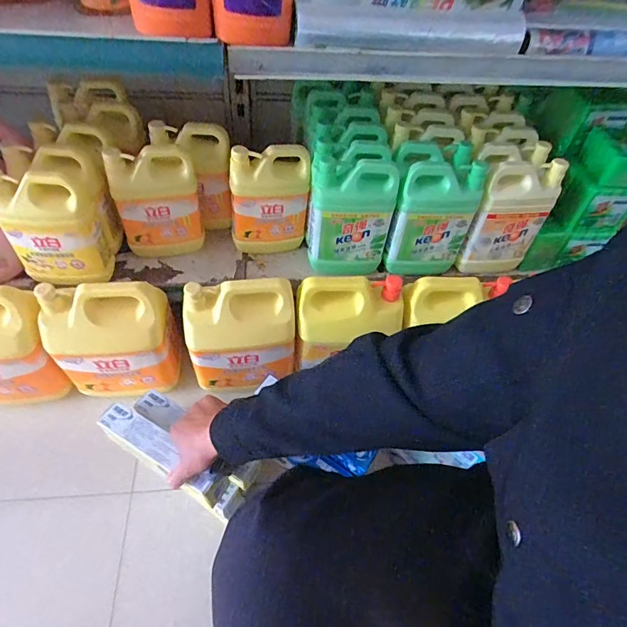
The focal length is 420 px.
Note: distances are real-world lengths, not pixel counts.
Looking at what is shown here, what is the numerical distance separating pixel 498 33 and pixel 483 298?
40.6 centimetres

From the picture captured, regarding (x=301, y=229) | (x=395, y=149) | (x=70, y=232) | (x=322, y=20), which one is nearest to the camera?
(x=322, y=20)

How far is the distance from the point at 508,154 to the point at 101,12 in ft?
2.260

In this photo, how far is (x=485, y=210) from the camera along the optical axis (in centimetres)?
76.5

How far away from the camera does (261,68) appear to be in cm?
55.5

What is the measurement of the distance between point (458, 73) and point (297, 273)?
447 millimetres

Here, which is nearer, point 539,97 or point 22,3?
point 22,3

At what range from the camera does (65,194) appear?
0.650 meters

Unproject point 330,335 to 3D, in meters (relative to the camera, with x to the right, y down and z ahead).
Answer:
(0.029, 0.039, 0.746)

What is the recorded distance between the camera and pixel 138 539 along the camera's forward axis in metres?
0.718

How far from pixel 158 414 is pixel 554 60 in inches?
30.87

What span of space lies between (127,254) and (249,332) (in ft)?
1.034

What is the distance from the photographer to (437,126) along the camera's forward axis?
81.5cm

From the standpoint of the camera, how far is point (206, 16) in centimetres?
52.5

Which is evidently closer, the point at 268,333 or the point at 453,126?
the point at 268,333

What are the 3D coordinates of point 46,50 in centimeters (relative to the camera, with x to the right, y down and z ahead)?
(-33.0, -32.4, 52.2)

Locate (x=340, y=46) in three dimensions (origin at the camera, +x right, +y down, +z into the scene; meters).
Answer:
(0.034, -0.344, 0.545)

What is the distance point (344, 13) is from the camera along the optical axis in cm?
53.1

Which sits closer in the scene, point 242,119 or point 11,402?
point 11,402

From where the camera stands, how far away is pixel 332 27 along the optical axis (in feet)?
1.763

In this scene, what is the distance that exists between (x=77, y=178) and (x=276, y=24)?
386mm

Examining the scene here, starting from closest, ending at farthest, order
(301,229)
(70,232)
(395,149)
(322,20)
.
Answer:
1. (322,20)
2. (70,232)
3. (395,149)
4. (301,229)

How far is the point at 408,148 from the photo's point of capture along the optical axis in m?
0.757
